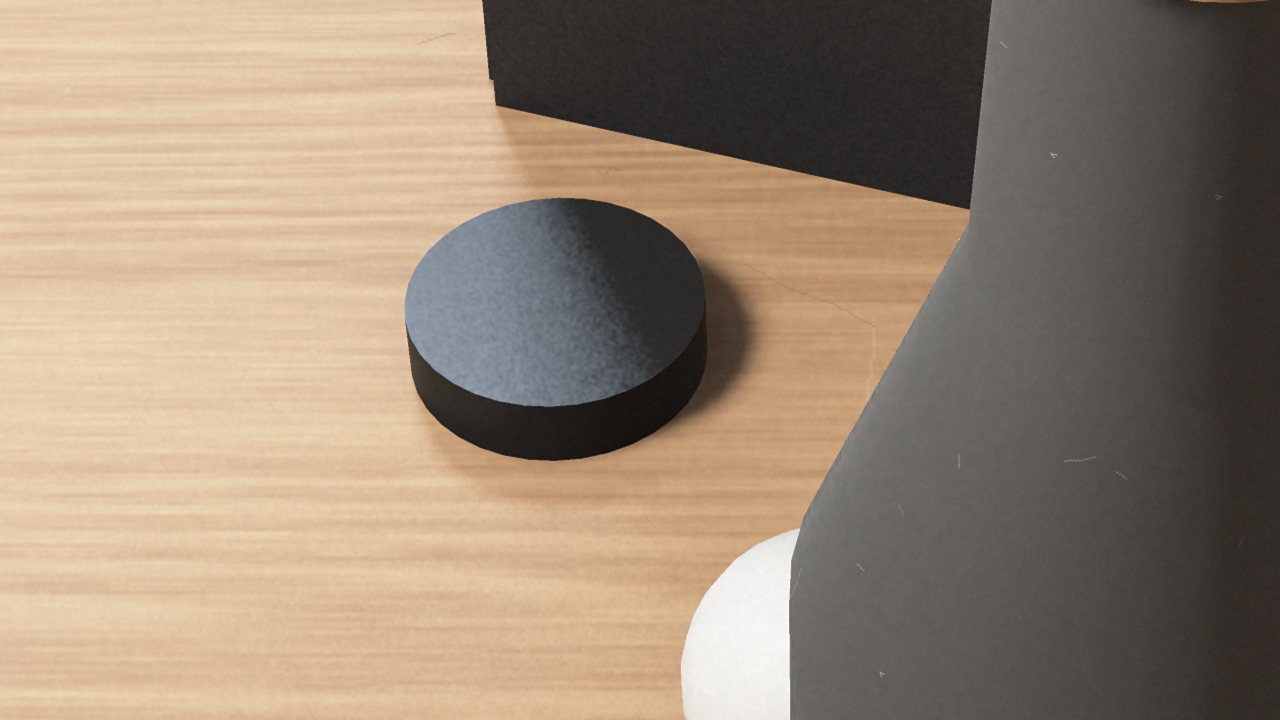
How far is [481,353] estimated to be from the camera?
0.494m

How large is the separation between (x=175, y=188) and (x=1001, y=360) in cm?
30.1

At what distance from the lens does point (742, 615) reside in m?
0.424

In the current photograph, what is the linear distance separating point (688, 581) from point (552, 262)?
58 millimetres

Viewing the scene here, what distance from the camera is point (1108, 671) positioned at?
0.857 ft

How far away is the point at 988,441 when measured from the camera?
0.260 meters

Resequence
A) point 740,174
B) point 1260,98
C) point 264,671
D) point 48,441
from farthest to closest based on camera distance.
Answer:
point 740,174 > point 48,441 > point 264,671 > point 1260,98

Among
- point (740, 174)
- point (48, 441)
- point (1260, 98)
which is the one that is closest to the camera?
point (1260, 98)

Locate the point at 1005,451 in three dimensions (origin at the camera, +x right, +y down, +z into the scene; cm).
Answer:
(2.8, 0.7, 25.9)

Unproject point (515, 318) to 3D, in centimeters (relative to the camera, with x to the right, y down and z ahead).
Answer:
(-1.8, -0.6, 49.9)

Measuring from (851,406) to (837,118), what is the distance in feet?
0.169

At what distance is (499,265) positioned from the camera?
0.507 metres

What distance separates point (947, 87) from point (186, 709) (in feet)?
0.487

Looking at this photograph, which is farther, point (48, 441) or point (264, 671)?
point (48, 441)

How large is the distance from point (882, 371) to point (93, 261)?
124 mm

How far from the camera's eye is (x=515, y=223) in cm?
51.3

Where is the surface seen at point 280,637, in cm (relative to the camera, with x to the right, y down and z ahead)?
(-5.0, 3.8, 47.2)

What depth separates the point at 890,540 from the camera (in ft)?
0.891

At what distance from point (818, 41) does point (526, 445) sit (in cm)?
7.9

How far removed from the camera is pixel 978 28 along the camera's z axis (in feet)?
1.651

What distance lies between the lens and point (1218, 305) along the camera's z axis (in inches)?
9.61

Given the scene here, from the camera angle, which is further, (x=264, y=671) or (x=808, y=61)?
(x=808, y=61)

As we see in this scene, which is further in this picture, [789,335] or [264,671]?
[789,335]
